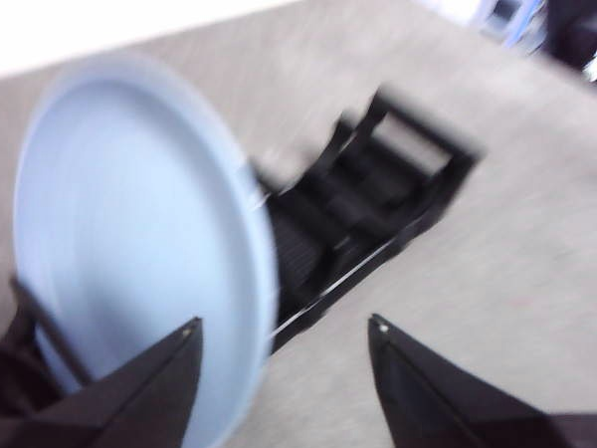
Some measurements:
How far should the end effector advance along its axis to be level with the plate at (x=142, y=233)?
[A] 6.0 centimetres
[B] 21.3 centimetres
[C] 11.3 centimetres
[C]
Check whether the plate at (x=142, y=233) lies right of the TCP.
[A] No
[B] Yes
[A]
